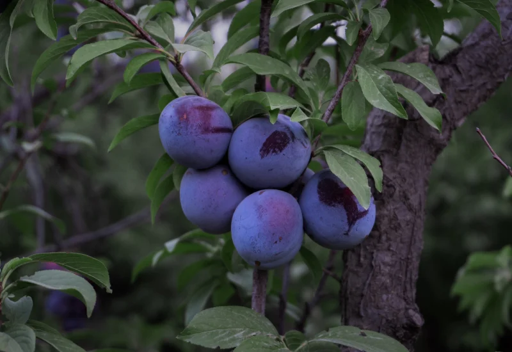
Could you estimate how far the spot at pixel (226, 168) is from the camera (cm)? 50.8 cm.
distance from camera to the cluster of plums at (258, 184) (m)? 0.497 m.
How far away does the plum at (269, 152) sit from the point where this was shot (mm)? 484 mm.
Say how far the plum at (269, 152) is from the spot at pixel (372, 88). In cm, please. 7.4 cm.
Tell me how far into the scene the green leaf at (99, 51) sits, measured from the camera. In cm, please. 48.1 cm.
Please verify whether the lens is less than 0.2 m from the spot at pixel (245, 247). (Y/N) N.
